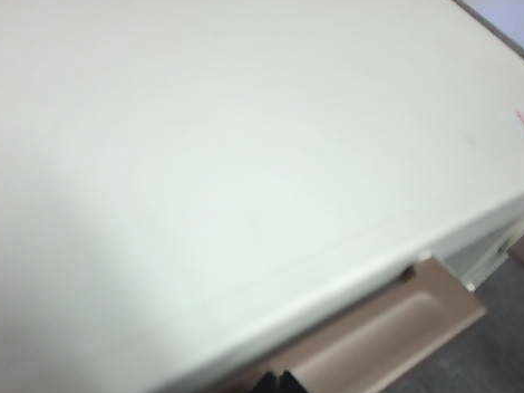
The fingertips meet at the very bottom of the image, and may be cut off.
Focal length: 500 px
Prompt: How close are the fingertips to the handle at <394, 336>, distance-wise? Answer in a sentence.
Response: From the fingertips, the distance to the handle at <394, 336> comes to 44 mm.

